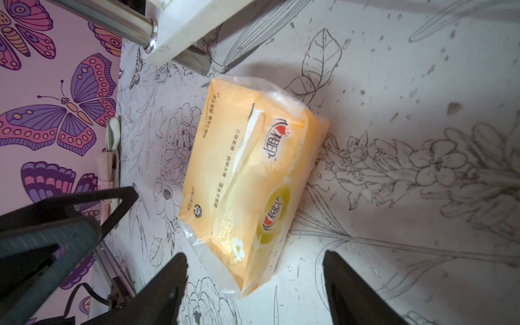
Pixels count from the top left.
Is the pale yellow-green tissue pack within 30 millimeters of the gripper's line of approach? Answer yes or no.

no

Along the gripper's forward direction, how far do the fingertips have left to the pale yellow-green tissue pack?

~47 millimeters

